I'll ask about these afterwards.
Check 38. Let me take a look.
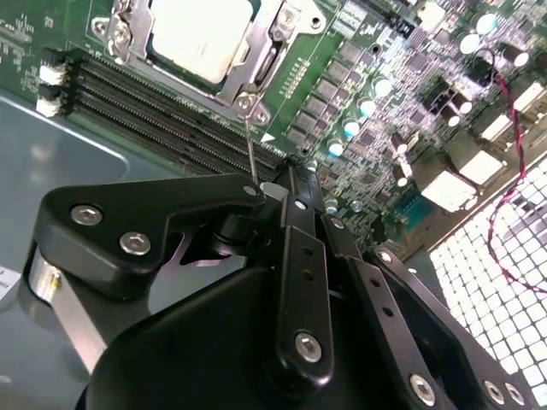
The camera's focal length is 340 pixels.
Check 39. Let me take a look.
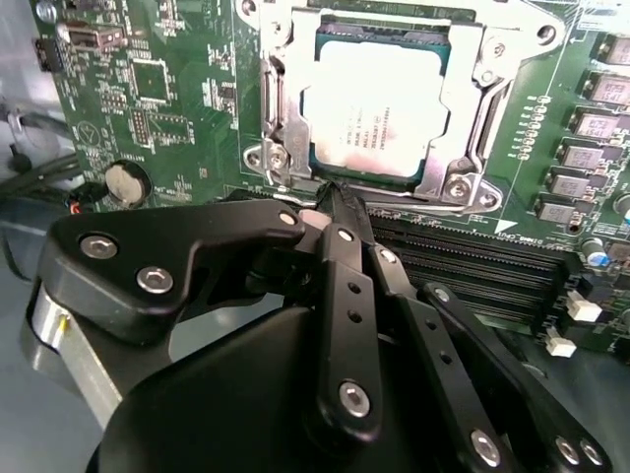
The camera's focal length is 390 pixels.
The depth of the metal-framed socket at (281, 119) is 15 cm.
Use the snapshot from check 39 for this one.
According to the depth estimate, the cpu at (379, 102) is 13 cm from the camera.
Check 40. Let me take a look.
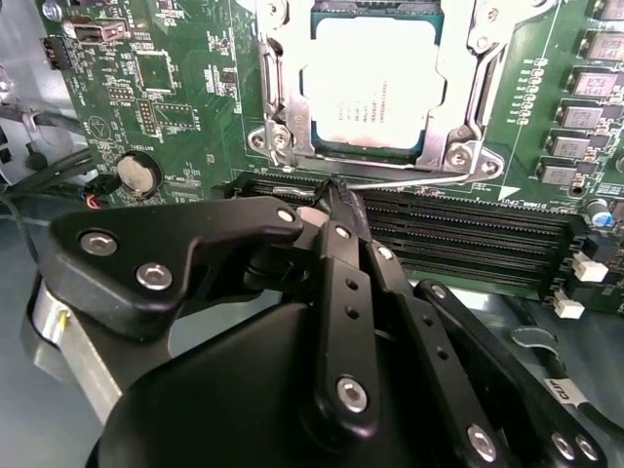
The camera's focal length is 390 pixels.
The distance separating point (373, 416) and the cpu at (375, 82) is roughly 11 cm.
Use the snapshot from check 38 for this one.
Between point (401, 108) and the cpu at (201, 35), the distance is 11 cm.
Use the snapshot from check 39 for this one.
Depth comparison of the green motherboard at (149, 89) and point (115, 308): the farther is the green motherboard at (149, 89).
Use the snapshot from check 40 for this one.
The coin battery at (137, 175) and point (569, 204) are 19 cm apart.
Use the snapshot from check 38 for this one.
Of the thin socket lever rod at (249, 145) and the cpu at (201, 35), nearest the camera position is the cpu.
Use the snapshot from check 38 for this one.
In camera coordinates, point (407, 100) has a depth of 18 cm.
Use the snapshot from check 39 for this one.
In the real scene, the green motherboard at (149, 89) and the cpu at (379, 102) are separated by 10 cm, point to point.
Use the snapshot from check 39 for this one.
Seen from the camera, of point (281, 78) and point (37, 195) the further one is point (37, 195).
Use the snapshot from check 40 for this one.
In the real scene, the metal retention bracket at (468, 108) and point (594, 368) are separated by 11 cm, point to point.
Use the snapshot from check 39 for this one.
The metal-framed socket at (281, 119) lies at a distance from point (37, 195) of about 19 cm.
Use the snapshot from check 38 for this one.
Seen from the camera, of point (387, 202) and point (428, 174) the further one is point (387, 202).
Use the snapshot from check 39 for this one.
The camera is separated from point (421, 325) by 9 cm.
